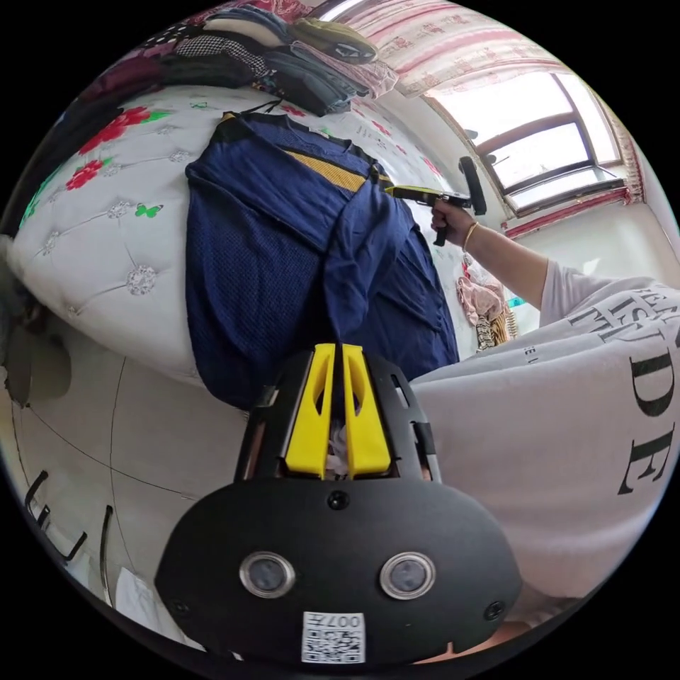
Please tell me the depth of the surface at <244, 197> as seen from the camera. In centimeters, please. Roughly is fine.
18 cm.
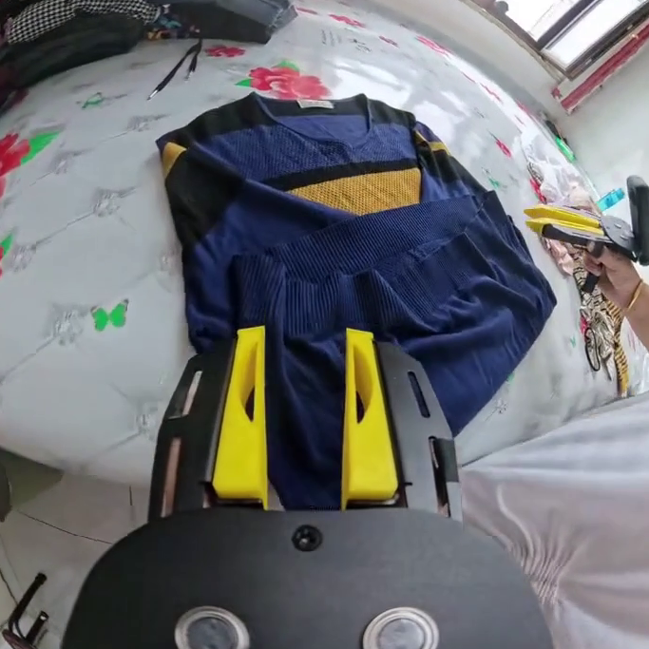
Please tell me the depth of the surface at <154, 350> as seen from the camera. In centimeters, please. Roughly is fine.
18 cm.
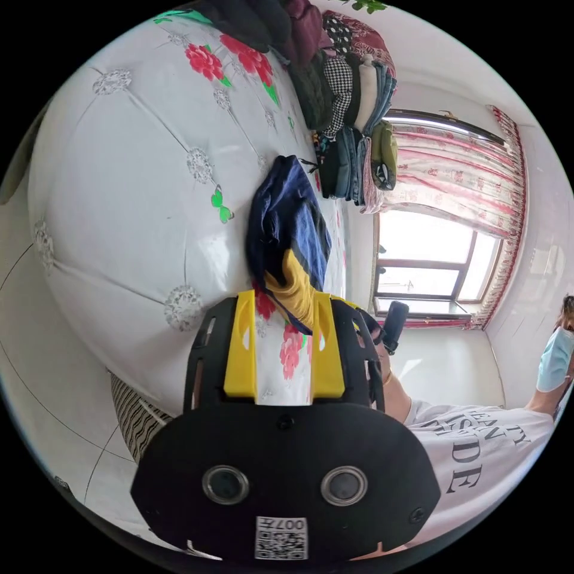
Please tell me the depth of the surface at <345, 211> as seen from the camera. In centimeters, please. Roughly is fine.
153 cm.
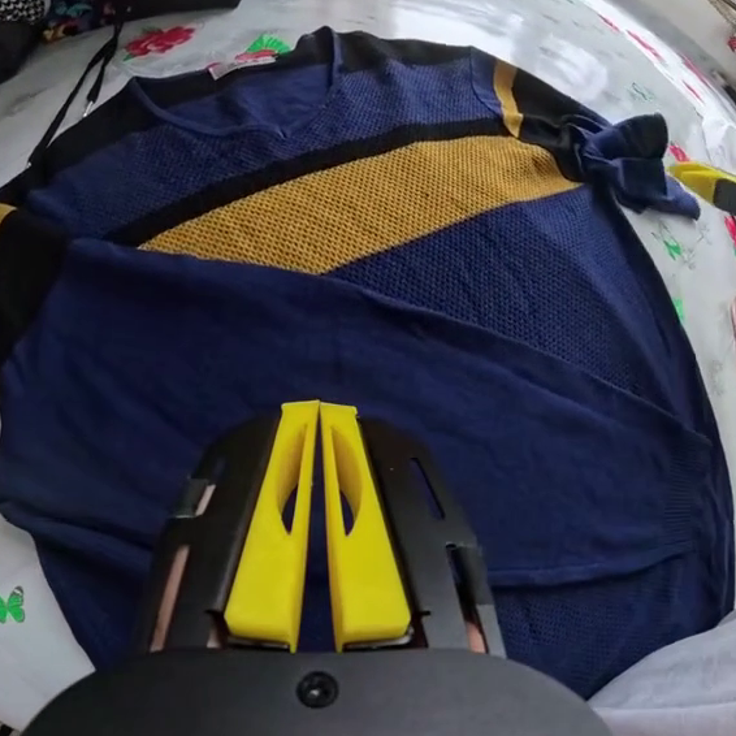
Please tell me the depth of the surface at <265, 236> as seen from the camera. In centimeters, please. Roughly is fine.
21 cm.
